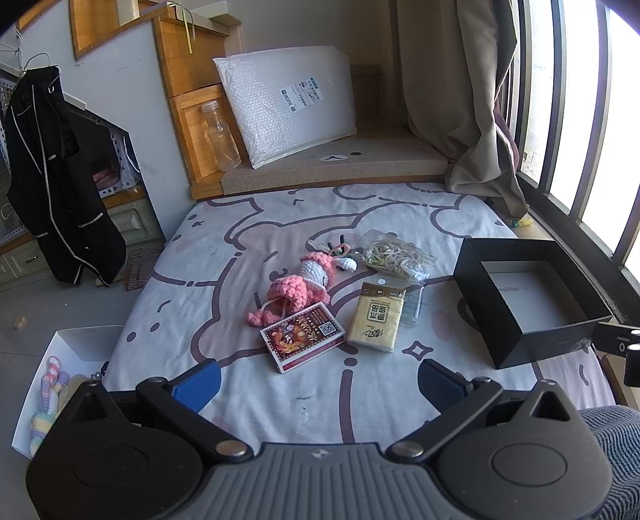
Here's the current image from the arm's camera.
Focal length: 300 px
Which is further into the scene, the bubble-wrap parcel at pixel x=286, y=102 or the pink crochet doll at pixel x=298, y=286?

The bubble-wrap parcel.

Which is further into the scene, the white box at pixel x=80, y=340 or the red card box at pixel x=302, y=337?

The white box.

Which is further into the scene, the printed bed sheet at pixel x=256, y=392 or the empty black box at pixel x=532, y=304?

The empty black box.

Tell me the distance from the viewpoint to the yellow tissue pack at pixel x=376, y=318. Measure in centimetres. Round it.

About 33cm.

